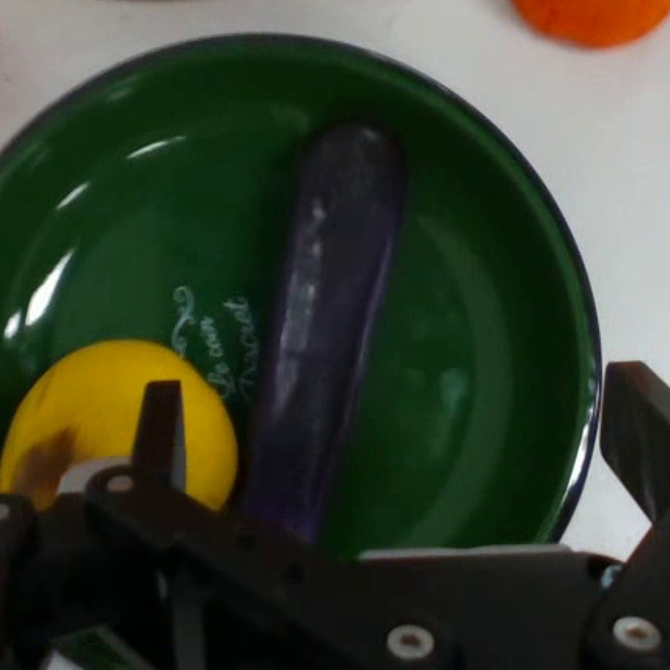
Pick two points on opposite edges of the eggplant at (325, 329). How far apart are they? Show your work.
Actual size: about 3.3 cm
Opposite edges: (272, 319), (369, 339)
Apparent size = sqrt((369 - 272)^2 + (339 - 319)^2) = 99 px
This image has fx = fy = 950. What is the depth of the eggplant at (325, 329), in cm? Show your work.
Distance from the camera = focal length * actual size / apparent size = 950 * 3.3 / 99 = 31.7 cm
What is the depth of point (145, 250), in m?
0.35
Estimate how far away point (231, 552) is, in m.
0.11
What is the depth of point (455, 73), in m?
0.35
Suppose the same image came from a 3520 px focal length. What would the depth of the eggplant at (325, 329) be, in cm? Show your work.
Distance from the camera = focal length * actual size / apparent size = 3520 * 3.3 / 99 = 117.3 cm
